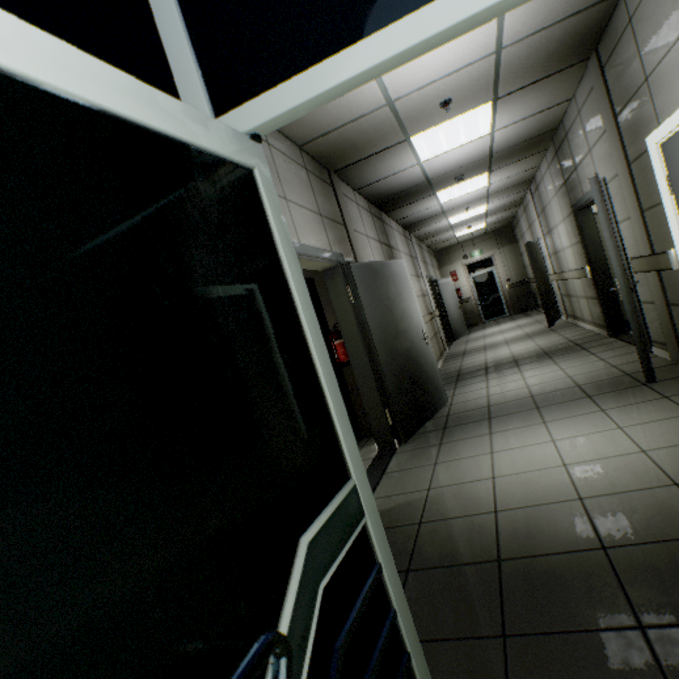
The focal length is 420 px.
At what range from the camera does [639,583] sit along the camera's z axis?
66.4 inches

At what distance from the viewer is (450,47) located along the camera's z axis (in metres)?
3.37

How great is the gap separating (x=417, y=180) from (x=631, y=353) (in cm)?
392

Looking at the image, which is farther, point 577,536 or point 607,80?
point 607,80

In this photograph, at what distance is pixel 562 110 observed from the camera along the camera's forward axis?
5.48 metres

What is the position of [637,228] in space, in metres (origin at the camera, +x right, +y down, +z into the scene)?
(3.12, -1.16, 4.27)

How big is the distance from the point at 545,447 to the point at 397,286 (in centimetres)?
266

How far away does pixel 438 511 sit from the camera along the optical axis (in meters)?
2.84

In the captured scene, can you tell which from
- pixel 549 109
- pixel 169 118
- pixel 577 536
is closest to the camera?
pixel 169 118

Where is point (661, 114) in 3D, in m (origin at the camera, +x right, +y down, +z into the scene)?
(2.58, -1.80, 3.28)

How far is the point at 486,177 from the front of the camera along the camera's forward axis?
7688mm

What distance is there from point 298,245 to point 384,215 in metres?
5.00

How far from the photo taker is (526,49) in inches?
146

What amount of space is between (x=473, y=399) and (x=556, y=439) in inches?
83.5

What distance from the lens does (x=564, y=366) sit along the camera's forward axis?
567cm

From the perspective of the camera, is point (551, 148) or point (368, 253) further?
point (551, 148)

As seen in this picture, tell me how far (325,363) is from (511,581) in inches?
61.5

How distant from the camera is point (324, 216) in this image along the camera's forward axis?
4.48 meters

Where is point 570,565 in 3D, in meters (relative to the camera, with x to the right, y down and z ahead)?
(1.10, 1.07, 1.92)

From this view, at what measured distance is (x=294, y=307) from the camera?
120cm

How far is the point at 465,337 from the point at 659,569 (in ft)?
39.4

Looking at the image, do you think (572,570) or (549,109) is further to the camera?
(549,109)

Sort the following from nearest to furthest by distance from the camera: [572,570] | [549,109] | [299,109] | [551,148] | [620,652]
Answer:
[299,109] → [620,652] → [572,570] → [549,109] → [551,148]
